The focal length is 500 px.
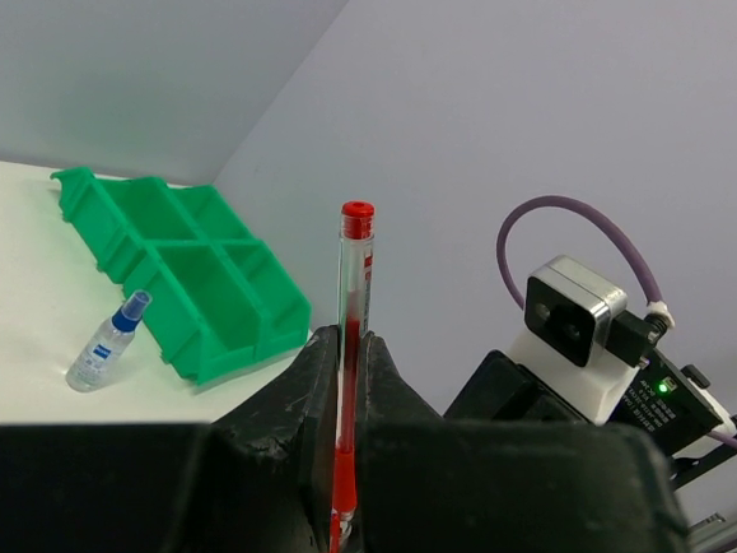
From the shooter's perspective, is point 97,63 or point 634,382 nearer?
point 634,382

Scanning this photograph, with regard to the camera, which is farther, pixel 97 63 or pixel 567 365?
pixel 97 63

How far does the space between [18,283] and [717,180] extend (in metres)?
0.862

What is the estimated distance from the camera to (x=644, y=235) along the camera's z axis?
0.702 m

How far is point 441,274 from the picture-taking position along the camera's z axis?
0.832 meters

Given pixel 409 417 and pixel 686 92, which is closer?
pixel 409 417

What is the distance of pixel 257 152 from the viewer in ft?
3.173

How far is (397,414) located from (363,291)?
2.00 inches

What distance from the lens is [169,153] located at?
2.861 feet

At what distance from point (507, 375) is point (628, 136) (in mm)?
601

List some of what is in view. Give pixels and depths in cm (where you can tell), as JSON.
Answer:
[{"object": "thin red pen", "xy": [351, 265], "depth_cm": 12.7}, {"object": "green four-compartment tray", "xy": [178, 265]}, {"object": "blue-capped bottle", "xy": [107, 347], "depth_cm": 46.7}]

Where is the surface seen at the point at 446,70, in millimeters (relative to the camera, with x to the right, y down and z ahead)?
(125, -329, 806)

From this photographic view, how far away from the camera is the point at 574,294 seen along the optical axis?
0.227m

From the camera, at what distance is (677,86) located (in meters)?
0.673

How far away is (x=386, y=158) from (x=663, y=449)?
2.206ft

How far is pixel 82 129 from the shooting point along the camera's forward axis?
713 millimetres

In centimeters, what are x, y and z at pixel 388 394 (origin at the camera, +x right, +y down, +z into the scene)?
(0.4, 2.2, 9.5)

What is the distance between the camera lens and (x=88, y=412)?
48.3 centimetres
